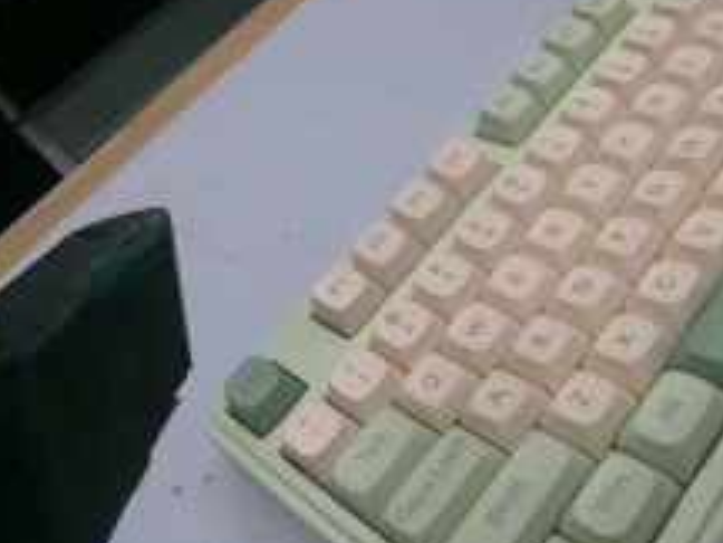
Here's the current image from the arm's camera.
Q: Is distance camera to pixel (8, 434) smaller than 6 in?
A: yes
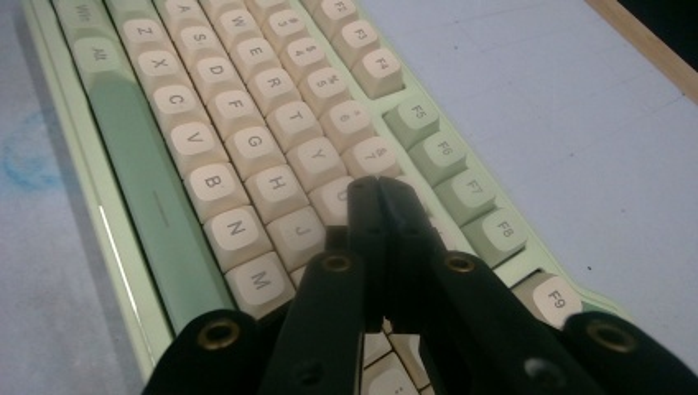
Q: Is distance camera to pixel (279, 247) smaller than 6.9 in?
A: yes
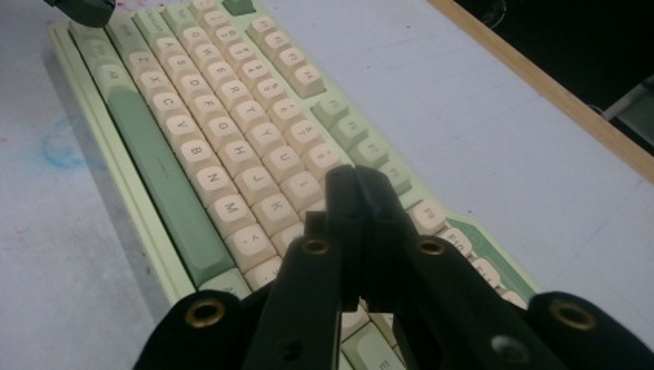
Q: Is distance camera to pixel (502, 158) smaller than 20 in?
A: yes
